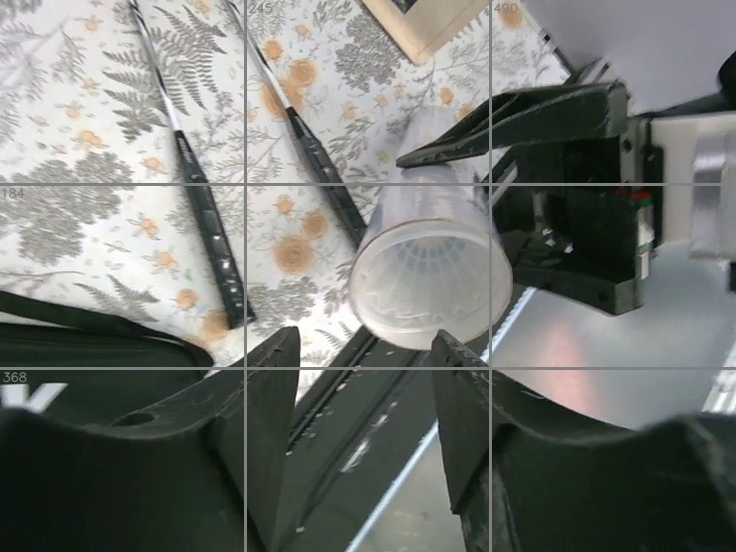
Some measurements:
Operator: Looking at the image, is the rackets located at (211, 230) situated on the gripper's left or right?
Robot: Left
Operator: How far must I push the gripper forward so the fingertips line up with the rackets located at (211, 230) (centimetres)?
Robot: 23.2 cm
